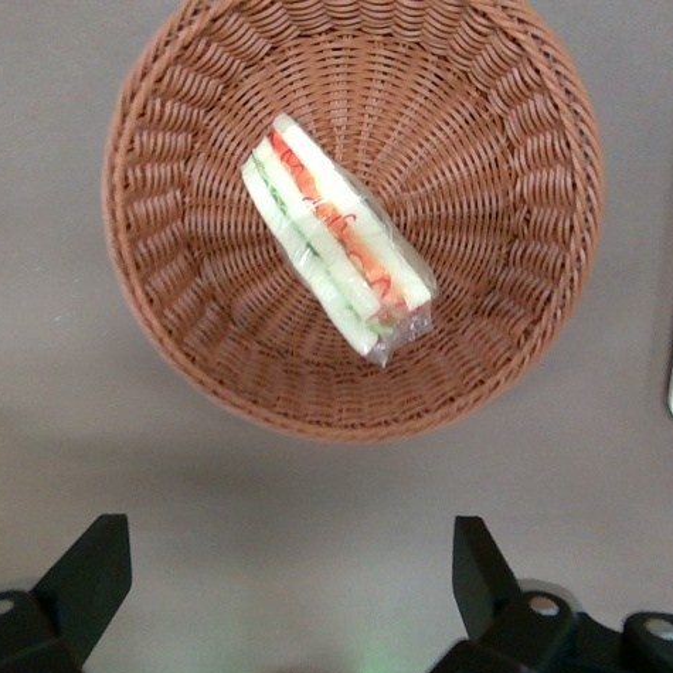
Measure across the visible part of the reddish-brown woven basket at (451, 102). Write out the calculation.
Physical size: about 28.7 cm
Edge pixels: (108, 221), (598, 221)
Size in the image = 598 - 108 = 490 px
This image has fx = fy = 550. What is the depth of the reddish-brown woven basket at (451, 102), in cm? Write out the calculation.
Distance from the camera = focal length * physical size / size in the image = 550 * 28.7 / 490 = 32.2 cm
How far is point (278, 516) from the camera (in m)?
0.477
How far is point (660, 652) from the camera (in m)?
0.090
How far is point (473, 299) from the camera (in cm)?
38.2
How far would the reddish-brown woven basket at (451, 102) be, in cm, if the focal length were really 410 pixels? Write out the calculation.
Distance from the camera = focal length * physical size / size in the image = 410 * 28.7 / 490 = 24.0 cm
